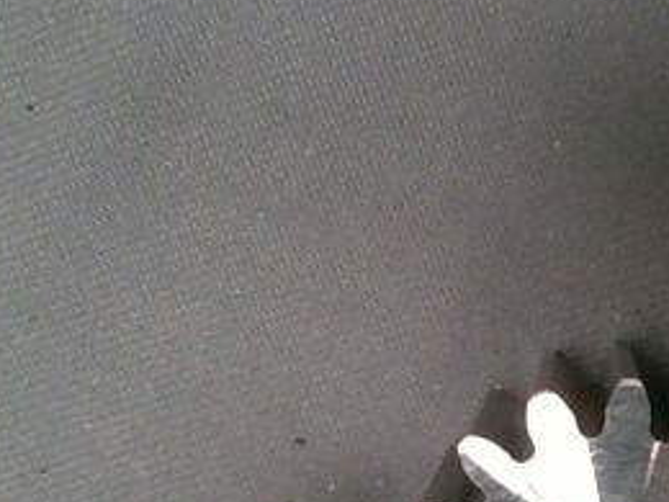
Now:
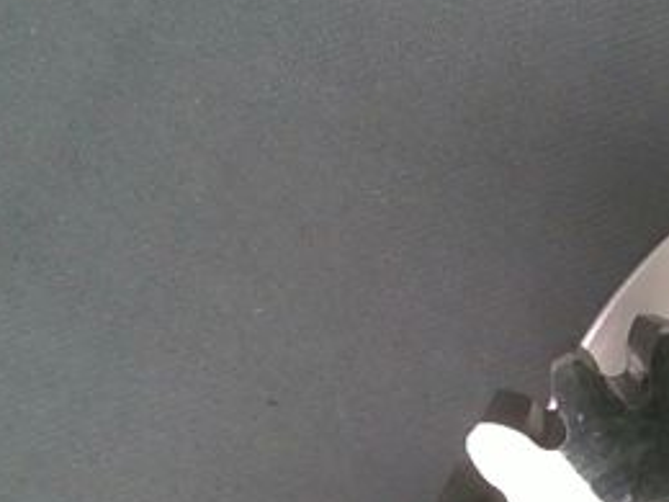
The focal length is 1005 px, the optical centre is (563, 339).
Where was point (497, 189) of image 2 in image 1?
out of view
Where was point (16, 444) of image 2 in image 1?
out of view
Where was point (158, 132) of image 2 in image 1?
out of view
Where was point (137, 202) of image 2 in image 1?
out of view
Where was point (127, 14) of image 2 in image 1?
out of view
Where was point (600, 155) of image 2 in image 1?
out of view
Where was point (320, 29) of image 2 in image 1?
out of view
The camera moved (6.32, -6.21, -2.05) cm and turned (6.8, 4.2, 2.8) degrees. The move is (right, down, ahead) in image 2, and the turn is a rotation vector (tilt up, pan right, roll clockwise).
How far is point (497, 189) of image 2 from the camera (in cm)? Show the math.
Match in image 1: out of view, so can't triangulate
Depth by eye ≈ 14.0 cm
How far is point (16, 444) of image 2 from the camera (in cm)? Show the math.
Match in image 1: out of view, so can't triangulate
Depth by eye ≈ 13.6 cm
